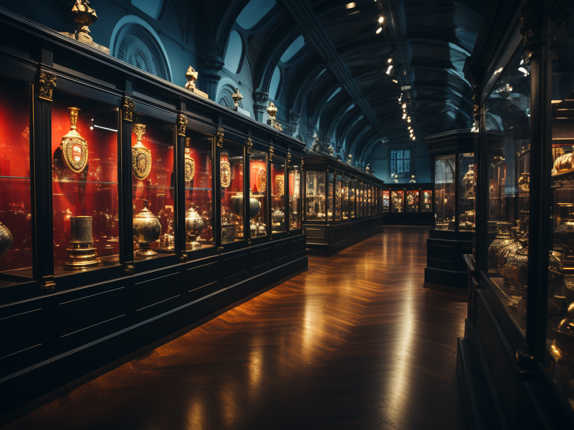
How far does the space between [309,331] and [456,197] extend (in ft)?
12.1

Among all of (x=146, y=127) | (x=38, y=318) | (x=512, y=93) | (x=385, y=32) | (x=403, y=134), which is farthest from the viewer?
(x=403, y=134)

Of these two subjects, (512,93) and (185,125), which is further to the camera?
(185,125)

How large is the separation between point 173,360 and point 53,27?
3649 millimetres

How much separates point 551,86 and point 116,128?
3.18 metres

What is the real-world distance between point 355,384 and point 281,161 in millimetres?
4563

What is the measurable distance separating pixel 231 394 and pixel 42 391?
1.39 meters

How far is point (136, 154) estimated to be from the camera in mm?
3476

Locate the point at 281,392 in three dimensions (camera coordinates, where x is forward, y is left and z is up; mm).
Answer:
(2553, 49, -1325)

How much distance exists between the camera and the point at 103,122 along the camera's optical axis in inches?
124

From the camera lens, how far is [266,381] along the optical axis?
2704mm

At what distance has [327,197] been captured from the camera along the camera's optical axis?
9835 mm

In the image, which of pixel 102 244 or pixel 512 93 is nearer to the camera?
pixel 512 93

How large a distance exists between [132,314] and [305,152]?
730cm

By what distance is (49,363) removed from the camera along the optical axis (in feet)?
7.98

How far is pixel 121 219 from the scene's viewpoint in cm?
311

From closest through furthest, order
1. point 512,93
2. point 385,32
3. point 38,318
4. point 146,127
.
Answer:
point 512,93
point 38,318
point 146,127
point 385,32

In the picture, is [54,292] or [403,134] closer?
[54,292]

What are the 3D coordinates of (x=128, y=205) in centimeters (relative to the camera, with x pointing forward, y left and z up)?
(315, 152, 9)

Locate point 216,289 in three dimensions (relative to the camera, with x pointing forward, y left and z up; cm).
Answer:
(446, 95, -98)

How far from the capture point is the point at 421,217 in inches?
866

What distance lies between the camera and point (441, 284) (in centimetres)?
614

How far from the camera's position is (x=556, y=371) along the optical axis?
1243mm
